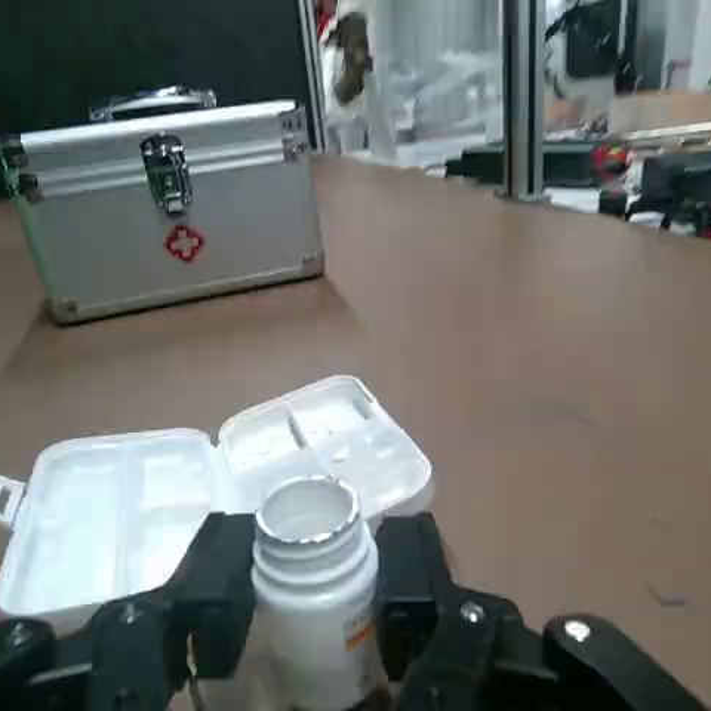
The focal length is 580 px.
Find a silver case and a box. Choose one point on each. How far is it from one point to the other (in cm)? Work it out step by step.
Silver case: at (159, 202), depth ≈ 48.0 cm
Box: at (145, 513), depth ≈ 23.1 cm
Gap in the image plane ≈ 21.2 cm
Depth gap = 48.0 - 23.1 = 24.9 cm
Distance = √(gap in the image plane² + depth gap²) = √(21.2² + 24.9²) = 32.7 cm
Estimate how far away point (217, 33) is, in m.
1.541
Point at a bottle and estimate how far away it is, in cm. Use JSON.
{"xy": [311, 550], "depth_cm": 11.8}
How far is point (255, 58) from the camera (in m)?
1.590
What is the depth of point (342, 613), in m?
0.122
